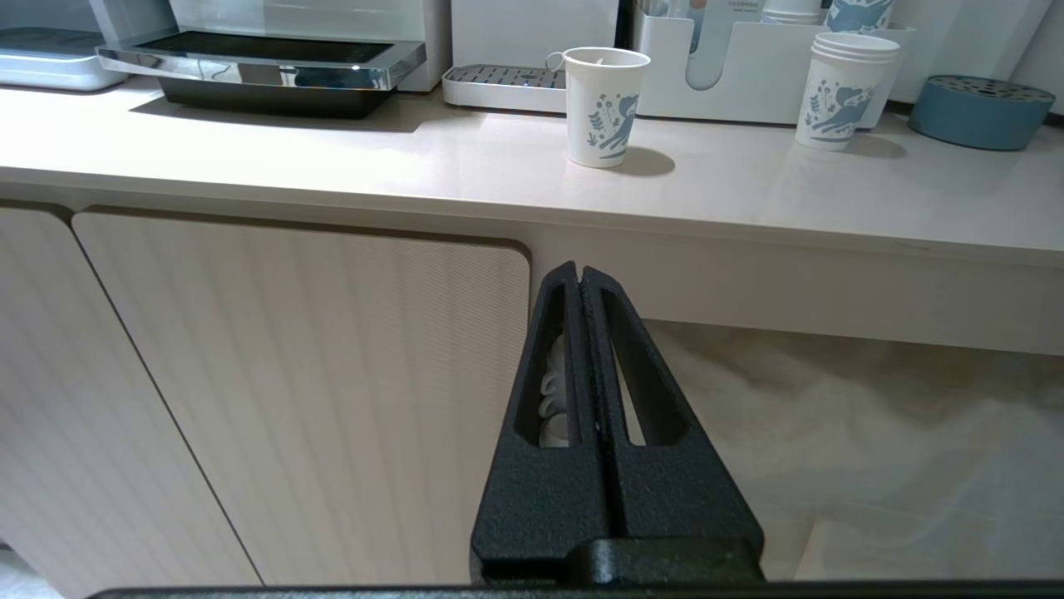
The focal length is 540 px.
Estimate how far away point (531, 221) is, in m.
0.427
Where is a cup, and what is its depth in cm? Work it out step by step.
Position in the image: (854, 56)
Opposite edges: (836, 150), (858, 34)
Size in the image = √((858 - 836)² + (150 - 34)²) = 118 px
Real size ≈ 11.1 cm
Depth = focal length × real size / size in the image = 540 × 11.1 / 118 = 50.8 cm
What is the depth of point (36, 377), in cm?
59.7
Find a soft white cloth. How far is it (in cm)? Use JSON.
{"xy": [888, 442], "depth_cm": 67.4}
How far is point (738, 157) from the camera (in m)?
0.524
